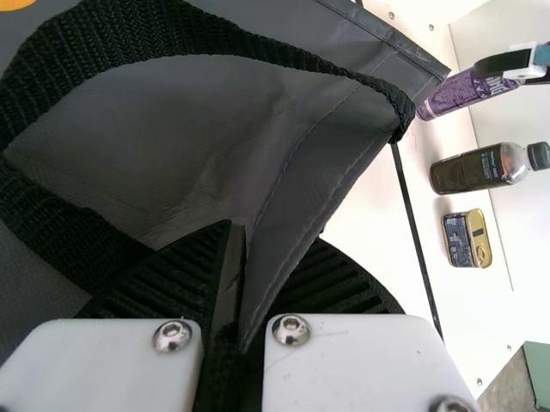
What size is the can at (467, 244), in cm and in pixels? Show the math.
True size ≈ 9.2 cm
Edges: (461, 212), (472, 267)
Size in pixels = √((472 − 461)² + (267 − 212)²) = 56 px
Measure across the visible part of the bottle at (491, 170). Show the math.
True size ≈ 6.3 cm
Edges: (487, 146), (494, 187)
Size in pixels = √((494 − 487)² + (187 − 146)²) = 42 px
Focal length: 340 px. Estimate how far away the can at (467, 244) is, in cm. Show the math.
Distance = focal length × true size / size in pixels = 340 × 9.2 / 56 = 55.9 cm
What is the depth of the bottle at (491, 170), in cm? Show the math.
Distance = focal length × true size / size in pixels = 340 × 6.3 / 42 = 51.0 cm
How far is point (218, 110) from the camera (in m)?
0.227
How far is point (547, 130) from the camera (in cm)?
61.4
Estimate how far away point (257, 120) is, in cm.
23.2
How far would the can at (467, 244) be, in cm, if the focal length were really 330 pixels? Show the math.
Distance = focal length × true size / size in pixels = 330 × 9.2 / 56 = 54.2 cm
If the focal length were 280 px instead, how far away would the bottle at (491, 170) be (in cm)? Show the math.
Distance = focal length × true size / size in pixels = 280 × 6.3 / 42 = 42.0 cm
